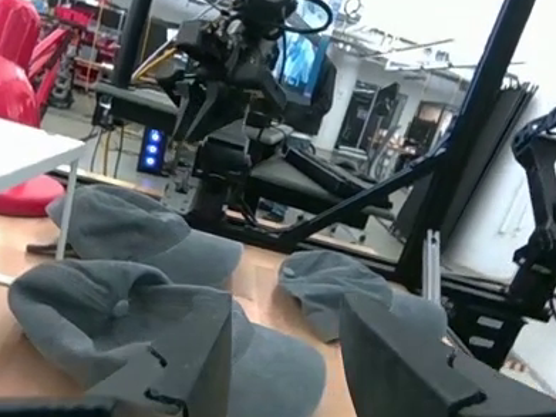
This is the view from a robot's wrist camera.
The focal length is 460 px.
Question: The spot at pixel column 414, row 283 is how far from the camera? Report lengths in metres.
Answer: 0.802 m

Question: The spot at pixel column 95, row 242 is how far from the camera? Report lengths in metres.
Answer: 0.497 m

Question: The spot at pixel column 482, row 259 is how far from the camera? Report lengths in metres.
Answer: 3.660 m

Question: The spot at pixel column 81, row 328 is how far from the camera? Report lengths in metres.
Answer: 0.356 m

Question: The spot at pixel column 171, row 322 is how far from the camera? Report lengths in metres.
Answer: 0.397 m

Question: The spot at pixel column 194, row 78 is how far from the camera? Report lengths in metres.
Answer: 0.587 m

